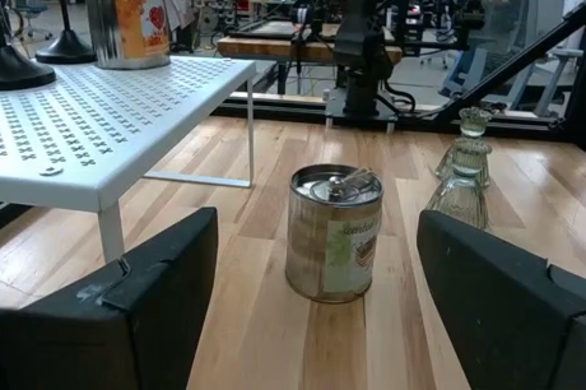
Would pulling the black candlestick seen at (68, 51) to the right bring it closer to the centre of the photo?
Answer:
yes
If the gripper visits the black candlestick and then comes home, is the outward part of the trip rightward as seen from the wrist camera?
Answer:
no
